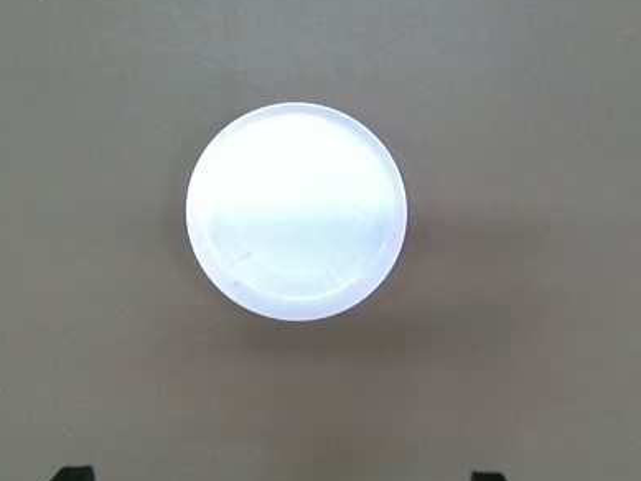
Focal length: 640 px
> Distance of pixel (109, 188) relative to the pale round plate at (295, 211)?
0.161 m
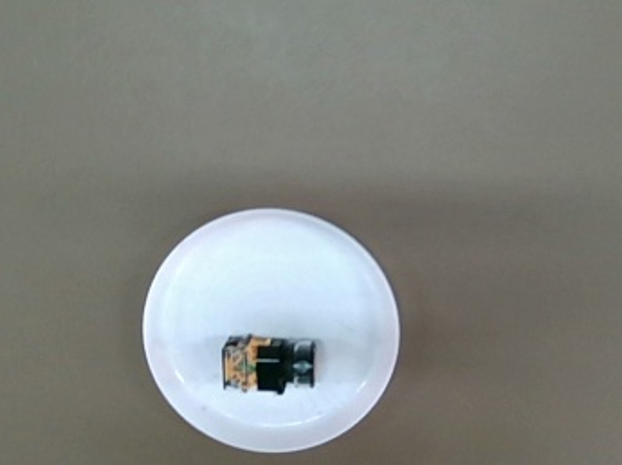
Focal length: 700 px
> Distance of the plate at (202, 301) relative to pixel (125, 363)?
0.080 m
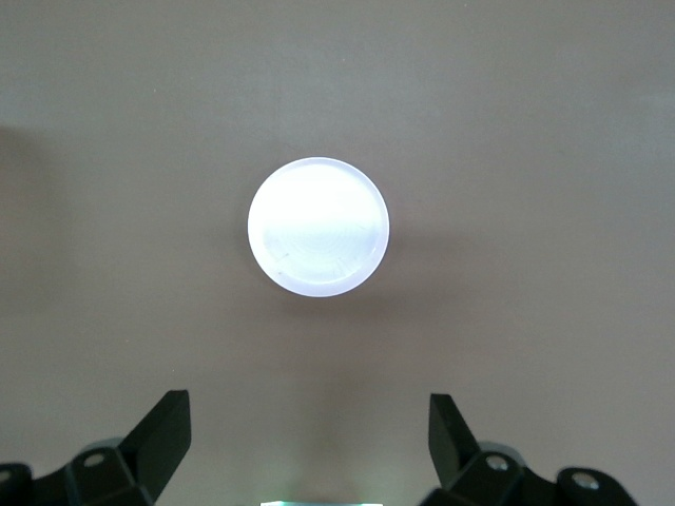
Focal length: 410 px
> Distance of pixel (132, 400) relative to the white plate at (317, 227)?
0.386 m
